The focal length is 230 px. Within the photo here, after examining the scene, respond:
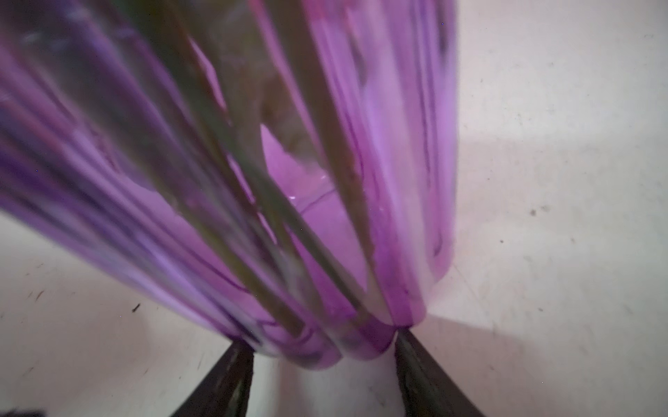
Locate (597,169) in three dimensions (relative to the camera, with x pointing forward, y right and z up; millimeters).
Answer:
(108, 128, 17)

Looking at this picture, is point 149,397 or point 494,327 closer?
point 494,327

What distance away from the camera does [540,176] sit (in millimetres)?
114

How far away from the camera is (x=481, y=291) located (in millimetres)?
98

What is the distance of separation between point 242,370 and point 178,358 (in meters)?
0.07

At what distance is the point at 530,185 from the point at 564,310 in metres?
0.05

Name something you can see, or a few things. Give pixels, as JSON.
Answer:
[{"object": "glass", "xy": [324, 181]}]

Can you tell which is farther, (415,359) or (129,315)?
(129,315)

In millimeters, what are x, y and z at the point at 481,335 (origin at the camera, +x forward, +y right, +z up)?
(91, 63, -47)

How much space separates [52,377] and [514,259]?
0.867ft

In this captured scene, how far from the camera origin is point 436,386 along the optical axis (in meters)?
0.06

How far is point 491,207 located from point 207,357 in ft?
0.52

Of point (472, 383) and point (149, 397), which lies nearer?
point (472, 383)

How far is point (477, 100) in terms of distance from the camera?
15.0cm

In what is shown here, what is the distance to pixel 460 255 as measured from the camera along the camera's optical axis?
107 mm

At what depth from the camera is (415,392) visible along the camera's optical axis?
0.08 m

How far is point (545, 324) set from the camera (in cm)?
8.7

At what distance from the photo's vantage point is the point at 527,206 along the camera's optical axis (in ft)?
0.36
